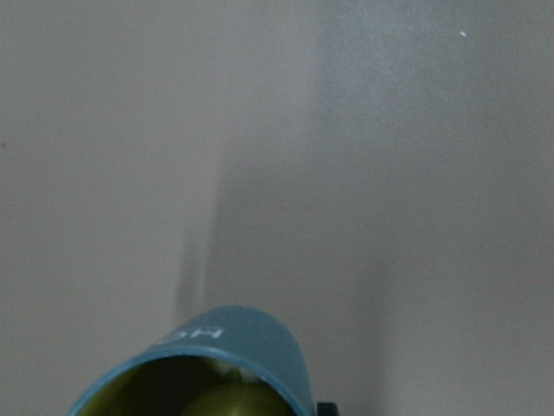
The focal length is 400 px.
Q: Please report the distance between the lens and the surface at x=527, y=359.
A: The surface at x=527, y=359 appears at a camera distance of 23.9cm.
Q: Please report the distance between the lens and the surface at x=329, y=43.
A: The surface at x=329, y=43 appears at a camera distance of 27.2cm.
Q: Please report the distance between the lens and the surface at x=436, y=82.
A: The surface at x=436, y=82 appears at a camera distance of 25.8cm.
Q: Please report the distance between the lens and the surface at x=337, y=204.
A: The surface at x=337, y=204 appears at a camera distance of 26.5cm.
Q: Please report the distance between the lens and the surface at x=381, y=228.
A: The surface at x=381, y=228 appears at a camera distance of 25.9cm.
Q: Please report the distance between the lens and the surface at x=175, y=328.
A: The surface at x=175, y=328 appears at a camera distance of 28.1cm.
